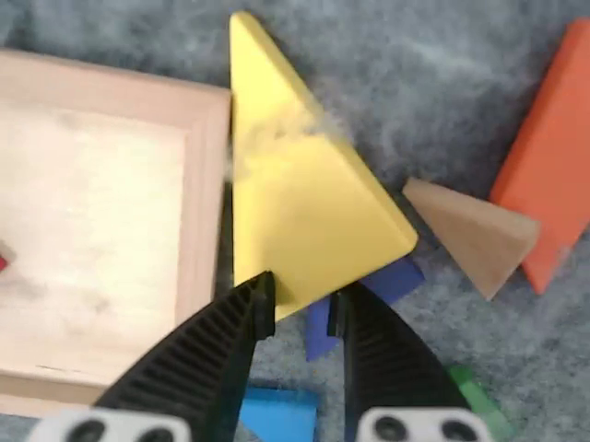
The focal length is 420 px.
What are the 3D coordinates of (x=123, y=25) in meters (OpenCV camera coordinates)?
(-0.040, -0.046, 0.102)

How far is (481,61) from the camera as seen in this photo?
3.96 inches

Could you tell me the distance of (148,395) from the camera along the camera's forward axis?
81 mm

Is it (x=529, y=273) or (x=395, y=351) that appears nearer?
(x=395, y=351)

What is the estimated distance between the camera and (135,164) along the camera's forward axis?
0.116 m

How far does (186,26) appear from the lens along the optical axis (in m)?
0.101

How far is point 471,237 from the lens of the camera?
0.375 ft

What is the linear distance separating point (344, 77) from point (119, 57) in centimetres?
5.7

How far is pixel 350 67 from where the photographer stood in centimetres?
10.3

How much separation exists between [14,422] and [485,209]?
0.648 feet

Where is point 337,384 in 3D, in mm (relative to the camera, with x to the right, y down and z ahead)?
(17, 61, 152)

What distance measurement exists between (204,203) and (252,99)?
0.108 feet

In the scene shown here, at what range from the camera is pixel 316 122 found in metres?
0.098

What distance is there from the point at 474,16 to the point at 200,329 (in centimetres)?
9.7

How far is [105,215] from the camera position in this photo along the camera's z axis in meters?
0.125

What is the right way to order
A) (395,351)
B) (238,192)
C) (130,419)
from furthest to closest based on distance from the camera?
(238,192) → (395,351) → (130,419)

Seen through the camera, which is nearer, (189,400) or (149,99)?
(189,400)

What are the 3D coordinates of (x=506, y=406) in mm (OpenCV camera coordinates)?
(78, 69, 152)

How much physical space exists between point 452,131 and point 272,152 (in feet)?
0.153

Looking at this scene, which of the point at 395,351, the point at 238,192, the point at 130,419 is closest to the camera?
the point at 130,419

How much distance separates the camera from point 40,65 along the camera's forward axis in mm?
99

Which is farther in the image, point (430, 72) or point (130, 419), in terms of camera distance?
point (430, 72)

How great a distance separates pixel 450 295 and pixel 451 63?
0.069 metres
